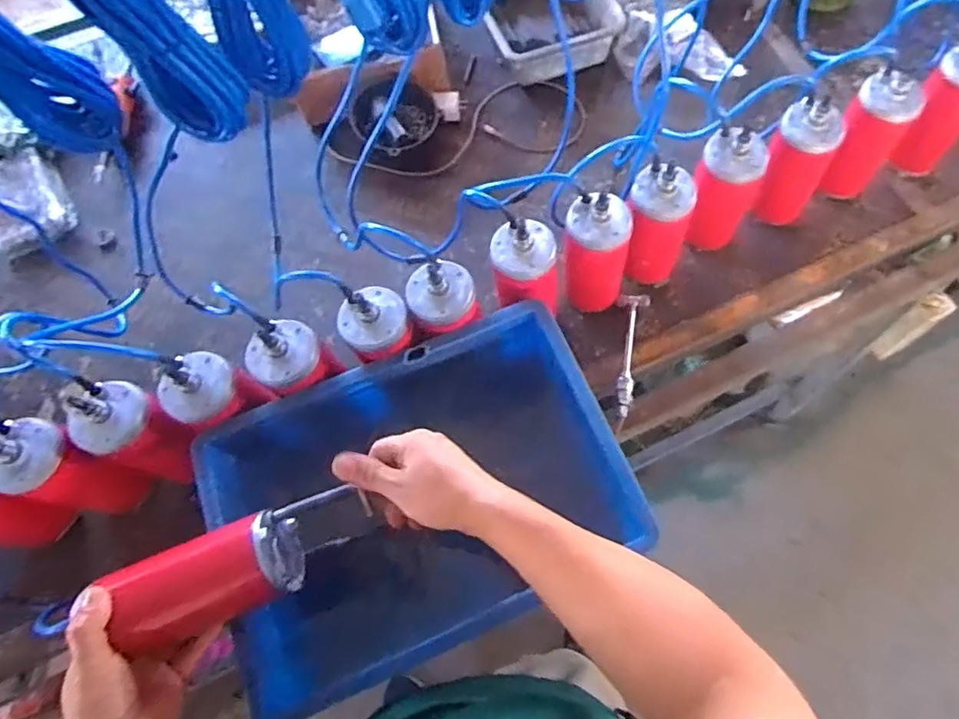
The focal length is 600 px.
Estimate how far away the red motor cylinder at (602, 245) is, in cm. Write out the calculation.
Opposite edges: (600, 192), (594, 313)
Real size across the view ≈ 15.3 cm
Size in pixels = √((600 - 594)² + (313 - 192)²) = 121 px
Depth = focal length × real size / size in pixels = 600 × 15.3 / 121 = 75.9 cm
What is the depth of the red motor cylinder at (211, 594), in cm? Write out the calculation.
Opposite edges: (104, 630), (302, 546)
Real size across the view ≈ 18.1 cm
Size in pixels = √((302 - 104)² + (630 - 546)²) = 215 px
Depth = focal length × real size / size in pixels = 600 × 18.1 / 215 = 50.5 cm
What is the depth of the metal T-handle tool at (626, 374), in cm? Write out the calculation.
Opposite edges: (629, 294), (621, 431)
Real size across the view ≈ 18.2 cm
Size in pixels = √((629 - 621)² + (431 - 294)²) = 137 px
Depth = focal length × real size / size in pixels = 600 × 18.2 / 137 = 79.7 cm
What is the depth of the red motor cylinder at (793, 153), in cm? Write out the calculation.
Opposite edges: (828, 97), (761, 222)
Real size across the view ≈ 18.7 cm
Size in pixels = √((828 - 761)² + (222 - 97)²) = 142 px
Depth = focal length × real size / size in pixels = 600 × 18.7 / 142 = 79.0 cm
